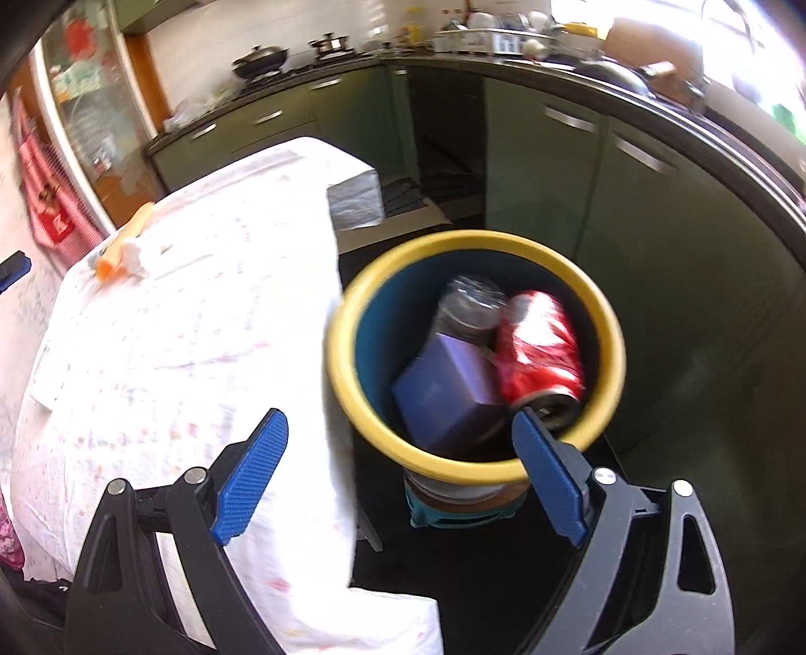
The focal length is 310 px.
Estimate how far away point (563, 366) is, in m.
0.206
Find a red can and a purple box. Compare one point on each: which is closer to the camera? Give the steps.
Red can: pixel (538, 365), depth: about 20.8 cm
Purple box: pixel (452, 405), depth: about 23.5 cm
Compare the depths: 20.8 < 23.5
Closer to the camera: red can
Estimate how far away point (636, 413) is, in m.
0.513
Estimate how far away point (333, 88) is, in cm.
112.1
